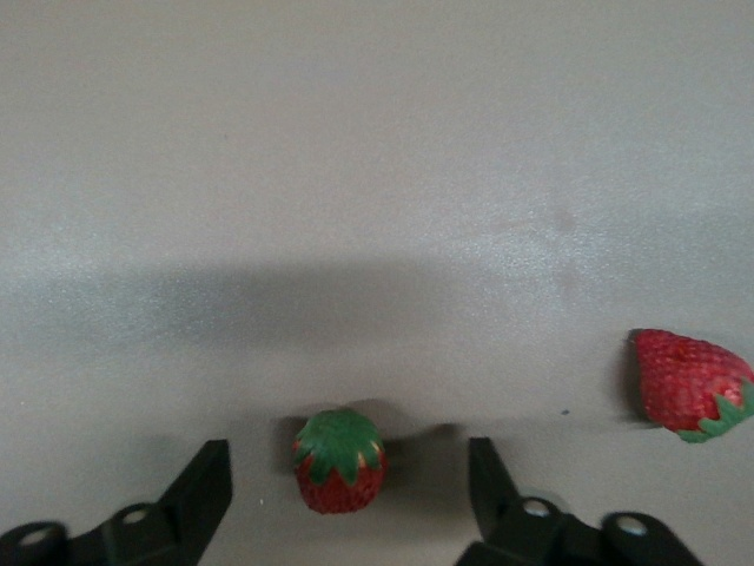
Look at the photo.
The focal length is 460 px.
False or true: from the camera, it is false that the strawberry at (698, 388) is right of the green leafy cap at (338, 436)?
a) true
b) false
b) false
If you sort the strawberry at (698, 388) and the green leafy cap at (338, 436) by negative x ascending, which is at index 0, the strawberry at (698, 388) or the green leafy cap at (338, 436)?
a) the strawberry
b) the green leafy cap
a) the strawberry
